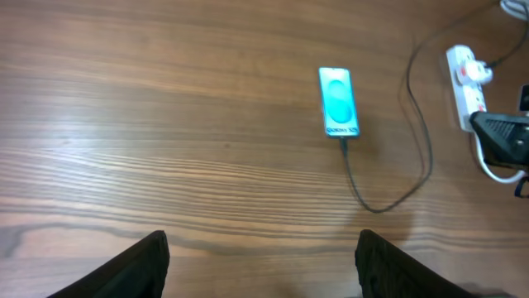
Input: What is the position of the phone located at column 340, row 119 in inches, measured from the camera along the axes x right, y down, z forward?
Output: (5.8, -2.3, 20.7)
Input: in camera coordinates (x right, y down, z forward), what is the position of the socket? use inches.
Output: (18.0, -5.1, 23.7)
